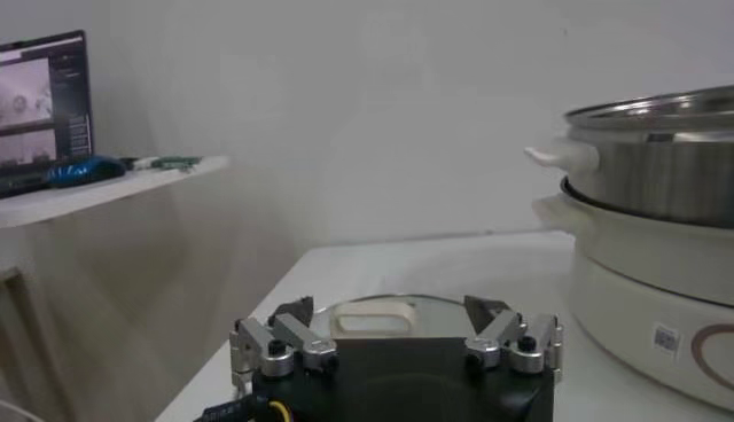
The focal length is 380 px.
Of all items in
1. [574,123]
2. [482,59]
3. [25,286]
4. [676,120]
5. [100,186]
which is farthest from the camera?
[25,286]

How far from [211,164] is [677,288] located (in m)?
0.580

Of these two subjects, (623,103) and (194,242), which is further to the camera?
(194,242)

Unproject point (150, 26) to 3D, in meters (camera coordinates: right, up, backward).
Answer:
(-0.416, 0.355, -0.706)

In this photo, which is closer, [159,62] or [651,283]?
[651,283]

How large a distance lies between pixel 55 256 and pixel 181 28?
25.26 inches

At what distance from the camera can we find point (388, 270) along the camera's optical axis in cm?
59.8

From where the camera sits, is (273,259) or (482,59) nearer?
(482,59)

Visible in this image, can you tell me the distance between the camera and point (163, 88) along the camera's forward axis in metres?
0.736

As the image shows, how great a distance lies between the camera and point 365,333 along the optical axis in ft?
1.242

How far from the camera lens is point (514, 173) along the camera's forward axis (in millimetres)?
659

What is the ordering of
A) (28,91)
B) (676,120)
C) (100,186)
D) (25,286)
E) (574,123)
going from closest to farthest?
1. (676,120)
2. (574,123)
3. (100,186)
4. (28,91)
5. (25,286)

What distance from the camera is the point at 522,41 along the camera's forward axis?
0.599 m

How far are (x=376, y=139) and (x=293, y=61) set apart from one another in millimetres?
205

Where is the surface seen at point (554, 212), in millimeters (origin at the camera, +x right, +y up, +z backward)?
(176, 2, -359)

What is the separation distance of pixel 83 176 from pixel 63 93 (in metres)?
0.326

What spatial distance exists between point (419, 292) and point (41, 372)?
1.115 m

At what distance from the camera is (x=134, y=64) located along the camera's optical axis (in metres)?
0.733

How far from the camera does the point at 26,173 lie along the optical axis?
62.2 centimetres

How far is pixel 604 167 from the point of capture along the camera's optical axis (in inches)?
11.75

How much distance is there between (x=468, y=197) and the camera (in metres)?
0.686

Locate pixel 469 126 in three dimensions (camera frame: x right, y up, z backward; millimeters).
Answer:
(171, 152, -652)

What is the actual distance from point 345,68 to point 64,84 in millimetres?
501
